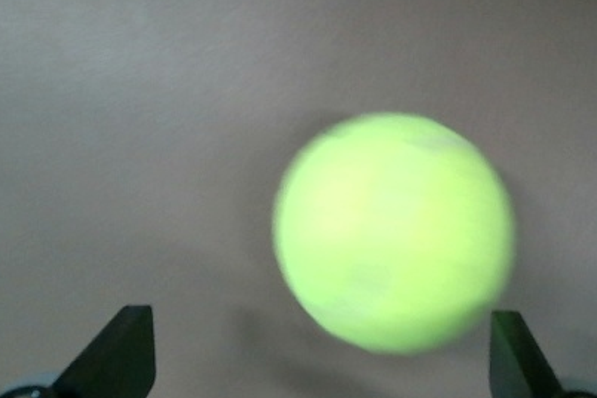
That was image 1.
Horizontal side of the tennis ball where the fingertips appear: left
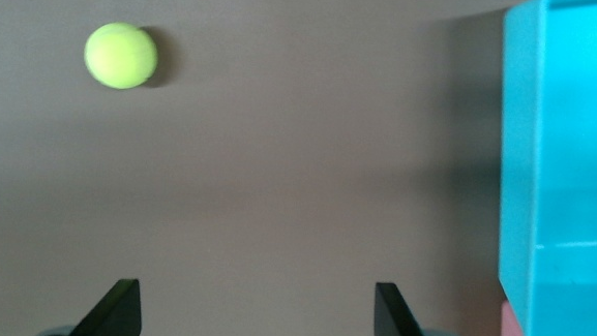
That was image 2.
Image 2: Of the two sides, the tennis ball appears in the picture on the left.
